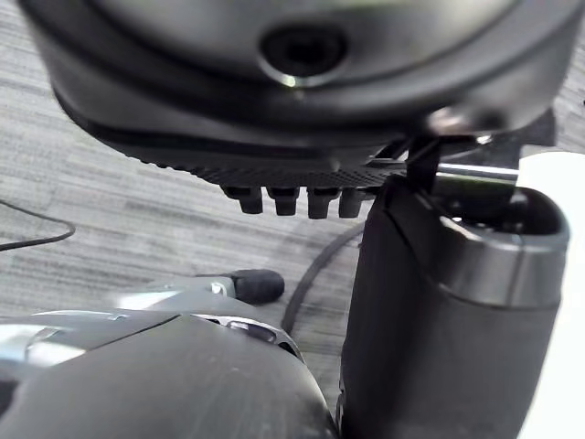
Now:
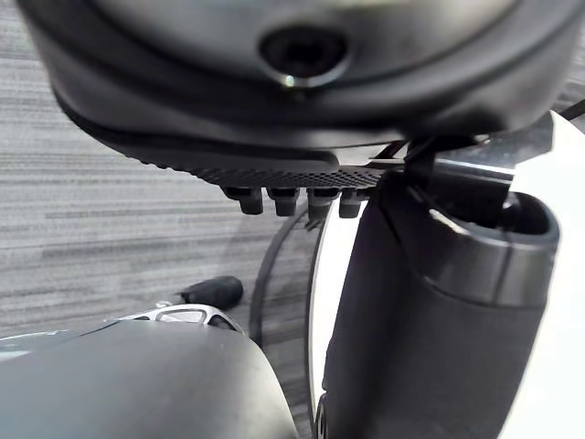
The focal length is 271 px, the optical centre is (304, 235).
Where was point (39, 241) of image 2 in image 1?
[125, 191]
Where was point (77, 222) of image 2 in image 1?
[161, 183]
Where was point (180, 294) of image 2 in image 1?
[229, 274]
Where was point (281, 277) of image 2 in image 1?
[323, 288]
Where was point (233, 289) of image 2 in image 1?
[276, 285]
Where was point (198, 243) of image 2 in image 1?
[257, 233]
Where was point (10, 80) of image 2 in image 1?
hidden
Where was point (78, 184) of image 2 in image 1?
hidden
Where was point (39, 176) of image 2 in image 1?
hidden
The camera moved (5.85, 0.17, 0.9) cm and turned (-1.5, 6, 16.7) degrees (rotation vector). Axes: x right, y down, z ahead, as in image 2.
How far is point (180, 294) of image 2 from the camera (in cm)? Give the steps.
Match in image 1: (229, 274)
Lens distortion: small
Without the rotation = (229, 274) rotated by (1.5, -6, -16.7) degrees = (212, 293)
Disparity in x = 212 - 180 = 32 px
Pixels from centre = 212 - 304 = -92 px
Depth = (focal length · move right - pixels from centre · move ahead) / disparity = (271 · 5.85 - (-92) · 0.9) / 32 = (1585.35 - (-82.8)) / 32 = 1668.15 / 32 = 52.1 cm
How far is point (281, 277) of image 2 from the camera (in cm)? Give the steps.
Match in image 1: (323, 288)
Lens distortion: small
Without the rotation = (323, 288) rotated by (1.5, -6, -16.7) degrees = (308, 277)
Disparity in x = 308 - 281 = 27 px
Pixels from centre = 308 - 304 = 4 px
Depth = (focal length · move right - pixels from centre · move ahead) / disparity = (271 · 5.85 - 4 · 0.9) / 27 = (1585.35 - 3.6) / 27 = 1581.75 / 27 = 58.6 cm
